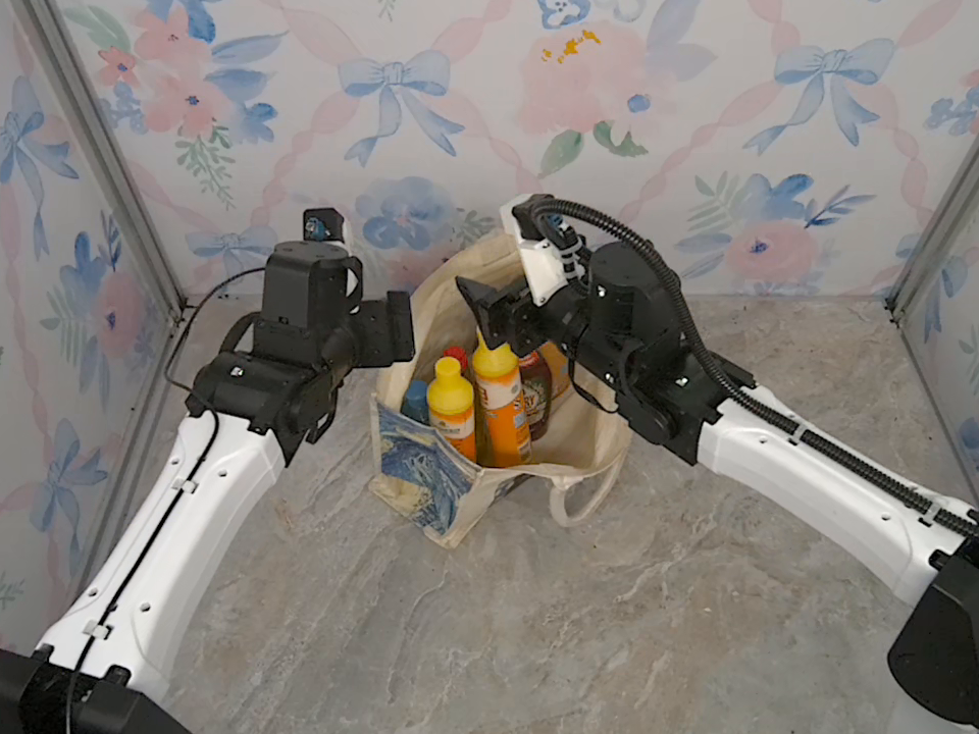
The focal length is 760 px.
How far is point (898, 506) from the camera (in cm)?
49.7
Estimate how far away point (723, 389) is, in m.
0.564
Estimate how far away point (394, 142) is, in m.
1.062
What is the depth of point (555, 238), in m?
0.619
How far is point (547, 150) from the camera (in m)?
1.069
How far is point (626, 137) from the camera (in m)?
1.054
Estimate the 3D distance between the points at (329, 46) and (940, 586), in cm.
87.2
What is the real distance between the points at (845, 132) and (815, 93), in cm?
8.3
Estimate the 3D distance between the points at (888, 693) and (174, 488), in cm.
79.7
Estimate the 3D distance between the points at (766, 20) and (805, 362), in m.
0.492
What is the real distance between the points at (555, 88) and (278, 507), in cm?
65.9
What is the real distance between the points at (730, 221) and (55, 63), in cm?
93.3
